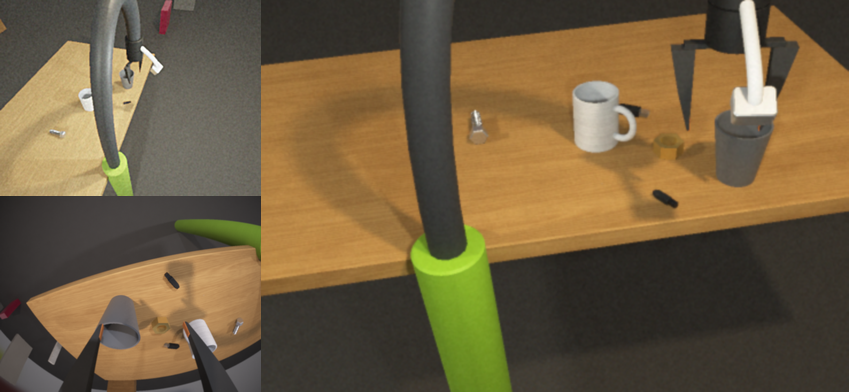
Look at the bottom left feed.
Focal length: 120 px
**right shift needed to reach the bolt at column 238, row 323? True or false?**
true

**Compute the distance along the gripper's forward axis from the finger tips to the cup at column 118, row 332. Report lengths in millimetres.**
75 millimetres

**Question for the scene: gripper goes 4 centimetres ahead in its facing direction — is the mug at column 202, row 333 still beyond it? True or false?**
true

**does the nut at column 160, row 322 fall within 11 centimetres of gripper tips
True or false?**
false

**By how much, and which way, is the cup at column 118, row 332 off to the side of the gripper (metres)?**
left: 0.038 metres

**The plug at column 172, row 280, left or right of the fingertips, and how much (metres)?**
right: 0.061 metres

